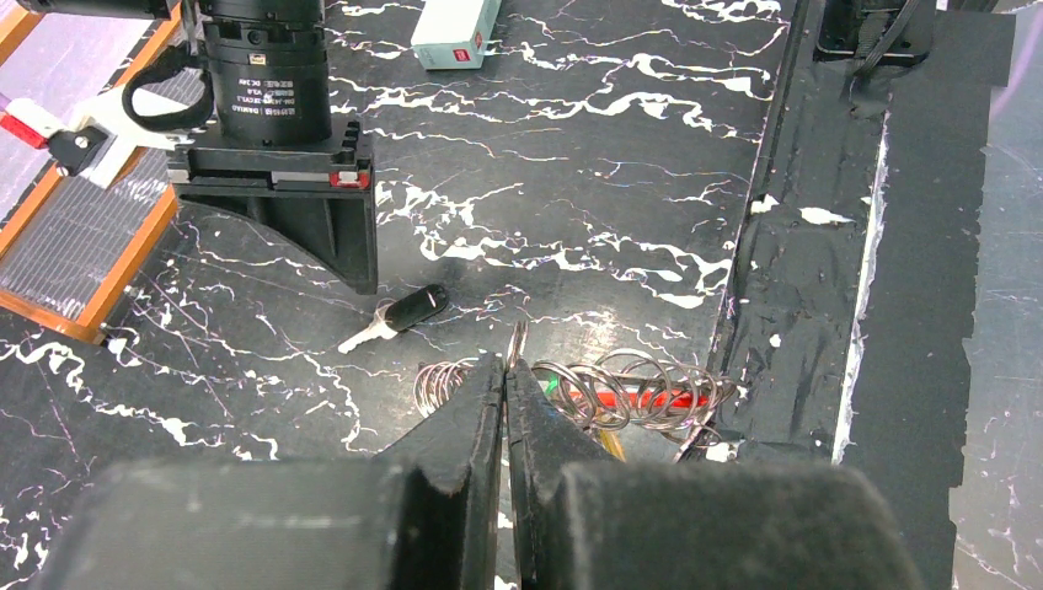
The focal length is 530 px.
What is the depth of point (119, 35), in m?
0.621
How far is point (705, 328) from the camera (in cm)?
32.4
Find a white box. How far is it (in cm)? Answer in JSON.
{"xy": [454, 27], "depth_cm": 44.9}
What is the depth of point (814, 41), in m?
0.388
